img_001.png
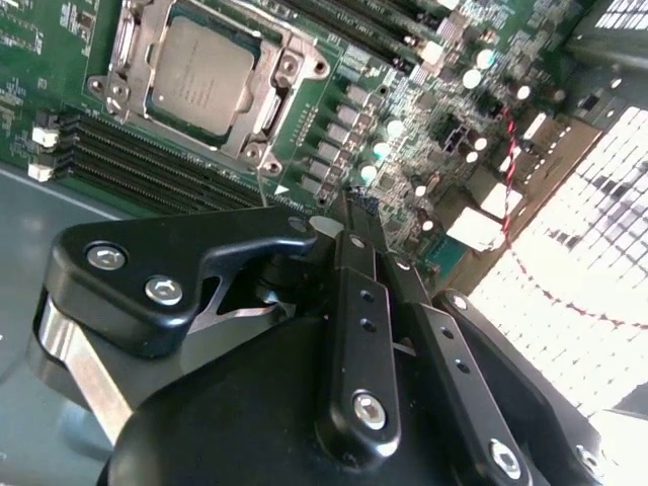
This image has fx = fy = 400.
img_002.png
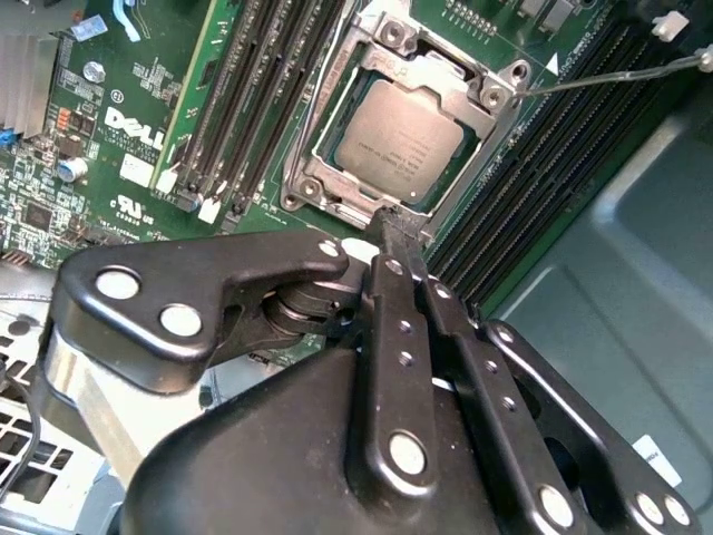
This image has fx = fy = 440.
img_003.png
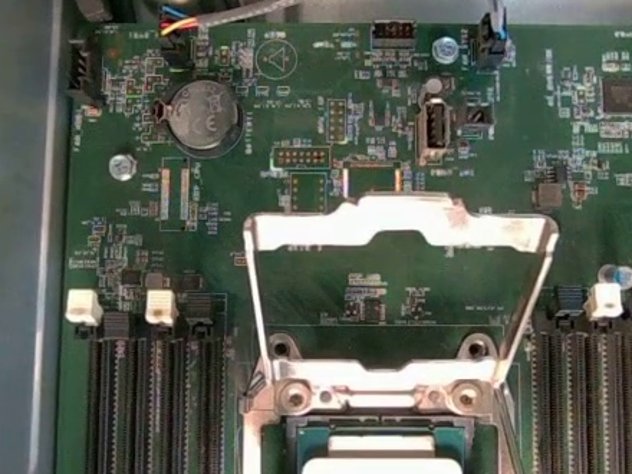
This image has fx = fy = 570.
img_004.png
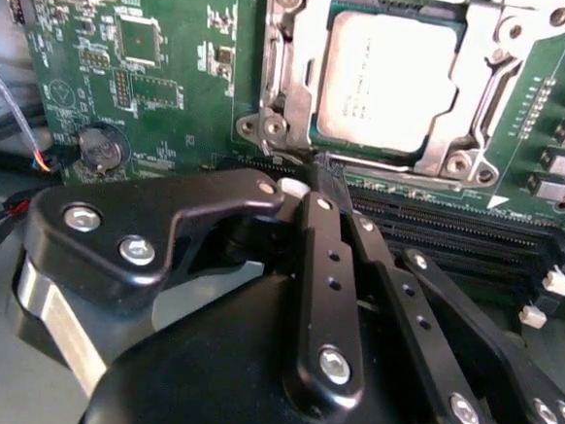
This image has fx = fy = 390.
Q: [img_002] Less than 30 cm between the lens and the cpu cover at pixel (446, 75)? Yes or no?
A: yes
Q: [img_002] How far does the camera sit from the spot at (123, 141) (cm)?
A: From the lens, the spot at (123, 141) is about 18.9 cm away.
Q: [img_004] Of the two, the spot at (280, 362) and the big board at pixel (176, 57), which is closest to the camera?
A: Between the spot at (280, 362) and the big board at pixel (176, 57), the one more in the foreground is the spot at (280, 362).
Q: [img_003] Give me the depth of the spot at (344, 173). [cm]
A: Along the camera's viewing axis, the spot at (344, 173) is 16.5 cm out.
